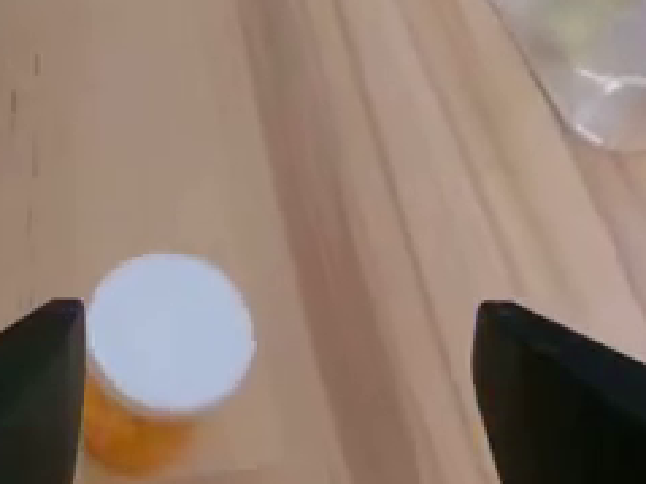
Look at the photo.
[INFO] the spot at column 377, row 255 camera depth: 35.1 centimetres
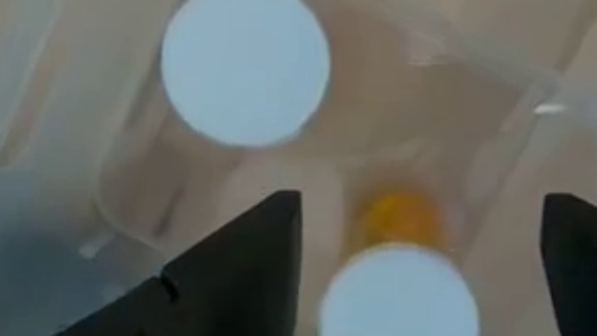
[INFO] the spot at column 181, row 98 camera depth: 18.3 centimetres
